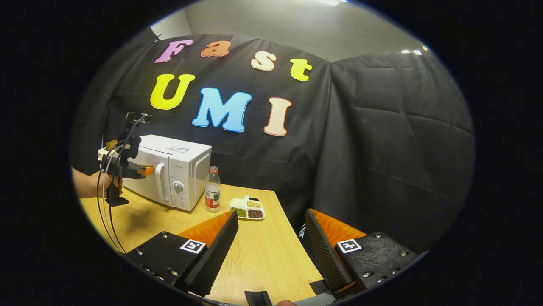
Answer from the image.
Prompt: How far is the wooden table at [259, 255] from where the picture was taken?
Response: 30.8 centimetres

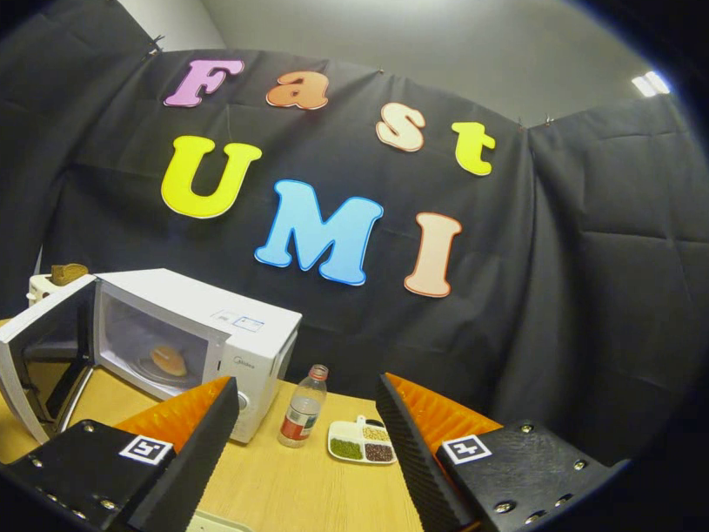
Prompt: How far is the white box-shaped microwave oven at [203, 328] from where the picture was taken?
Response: 36.1 centimetres

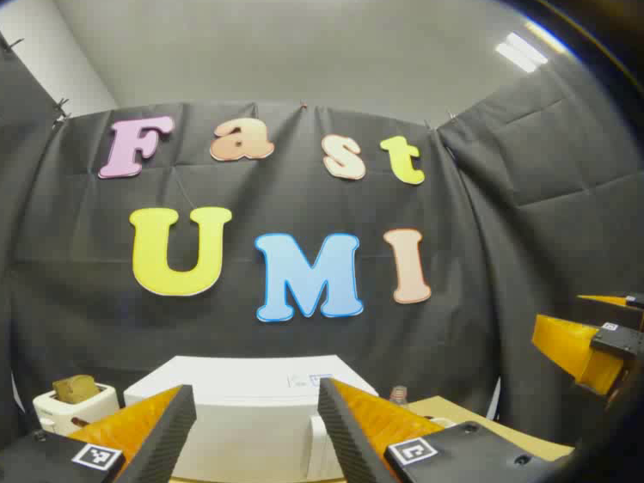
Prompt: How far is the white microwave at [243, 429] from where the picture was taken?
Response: 33.3 centimetres

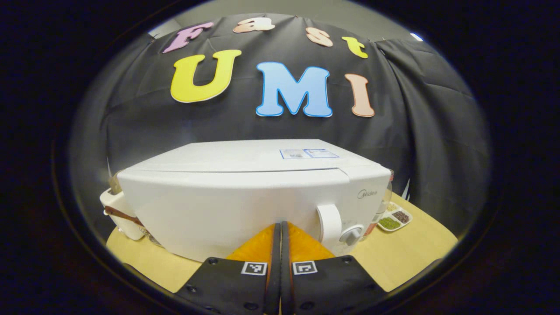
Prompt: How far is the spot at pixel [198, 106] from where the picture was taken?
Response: 49.8 centimetres

